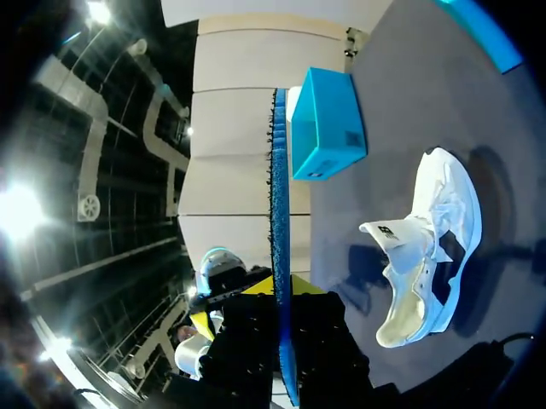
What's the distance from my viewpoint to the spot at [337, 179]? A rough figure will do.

0.6 metres.

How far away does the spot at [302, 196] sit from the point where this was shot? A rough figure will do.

1.8 metres.

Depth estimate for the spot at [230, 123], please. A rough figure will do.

1.8 metres.

